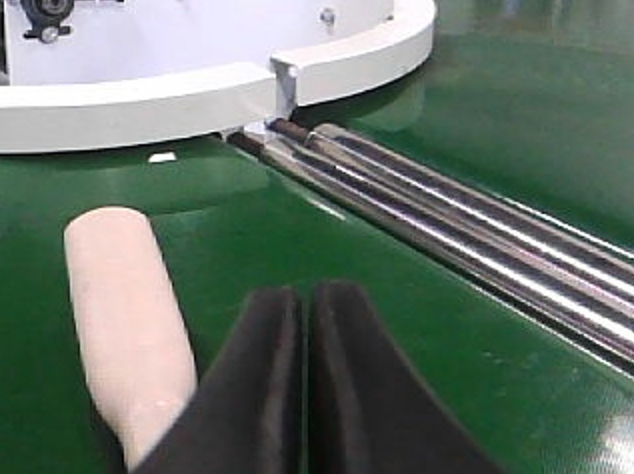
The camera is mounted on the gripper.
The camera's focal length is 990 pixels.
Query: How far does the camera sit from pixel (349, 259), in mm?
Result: approximately 539 mm
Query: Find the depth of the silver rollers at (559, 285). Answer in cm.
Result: approximately 52.4 cm
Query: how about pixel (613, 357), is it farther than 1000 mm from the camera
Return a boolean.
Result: false
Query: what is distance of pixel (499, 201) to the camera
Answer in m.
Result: approximately 0.625 m
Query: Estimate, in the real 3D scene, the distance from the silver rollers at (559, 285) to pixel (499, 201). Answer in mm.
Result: approximately 112 mm
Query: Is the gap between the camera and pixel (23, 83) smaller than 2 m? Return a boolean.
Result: true
